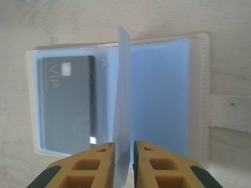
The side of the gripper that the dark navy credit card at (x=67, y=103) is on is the left.
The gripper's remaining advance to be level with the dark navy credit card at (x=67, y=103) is 4.9cm.
